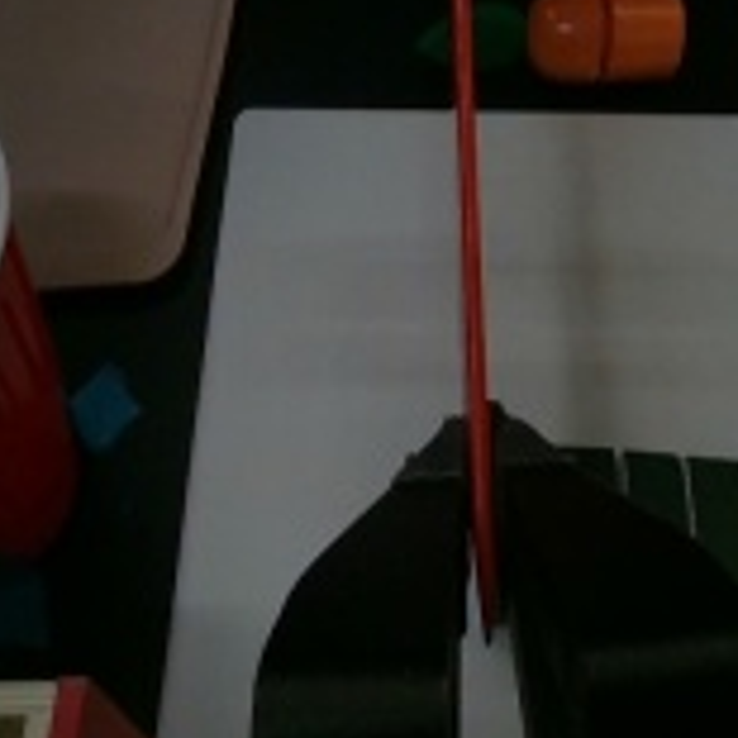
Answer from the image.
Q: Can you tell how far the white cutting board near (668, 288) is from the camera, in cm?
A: Somewhere near 29.3 centimeters.
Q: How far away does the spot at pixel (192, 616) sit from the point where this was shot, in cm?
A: About 25.0 centimeters from the camera.
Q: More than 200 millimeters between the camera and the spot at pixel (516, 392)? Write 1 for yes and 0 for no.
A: 1
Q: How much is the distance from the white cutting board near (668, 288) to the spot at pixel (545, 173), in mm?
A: I get 68 millimeters.
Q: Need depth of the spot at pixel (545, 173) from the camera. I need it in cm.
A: 32.3 centimeters, roughly.
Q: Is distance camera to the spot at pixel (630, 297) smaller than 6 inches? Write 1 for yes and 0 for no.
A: 0
